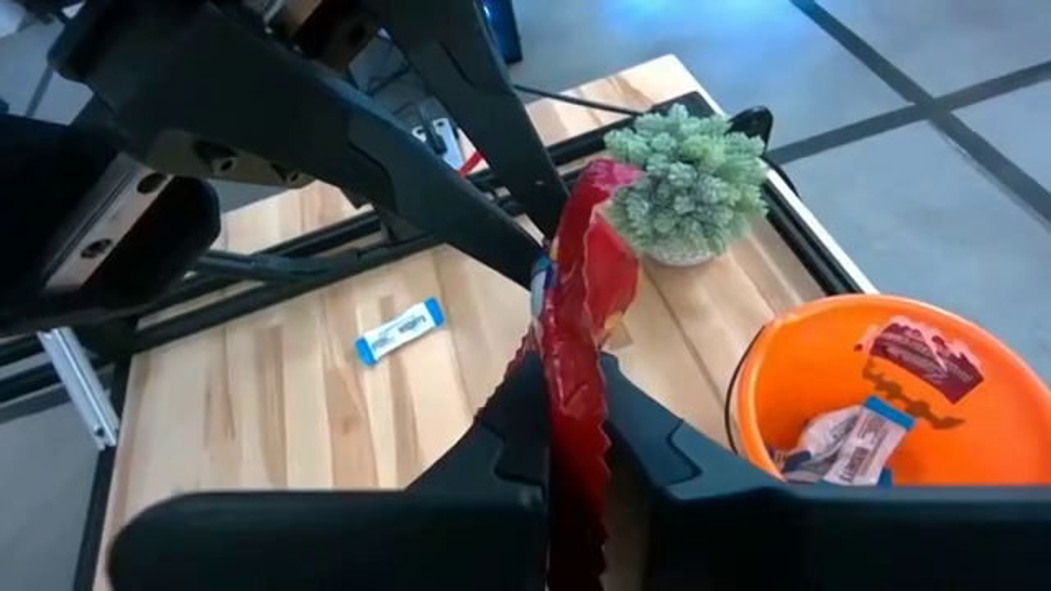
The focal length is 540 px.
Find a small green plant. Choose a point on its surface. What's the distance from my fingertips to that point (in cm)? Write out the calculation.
Where the fingertips would meet: pixel (574, 382), depth ~ 10.9 cm
Small green plant: pixel (680, 178), depth ~ 44.4 cm
Forward = object depth - fingertip depth = 44.4 - 10.9 = 33.5 cm
Right of the fingertips ~ 12.1 cm
Down from the fingertips ~ -11.3 cm
Total distance = sqrt(forward**2 + right**2 + down**2) = sqrt(33.5**2 + 12.1**2 + (-11.3)**2) = 37.4 cm
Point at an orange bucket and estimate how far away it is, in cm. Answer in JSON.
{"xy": [854, 409], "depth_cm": 40.7}
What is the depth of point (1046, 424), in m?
0.295
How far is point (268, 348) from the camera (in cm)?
59.6
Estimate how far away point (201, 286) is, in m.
0.648
